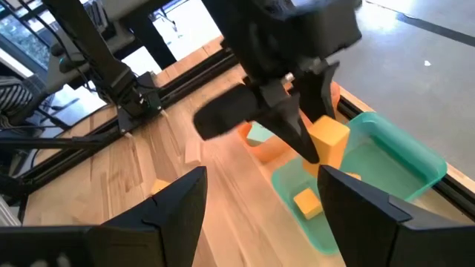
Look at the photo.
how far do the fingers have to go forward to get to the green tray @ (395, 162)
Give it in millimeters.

233mm

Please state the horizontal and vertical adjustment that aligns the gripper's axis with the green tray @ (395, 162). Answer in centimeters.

Right by 22.3cm; down by 11.5cm

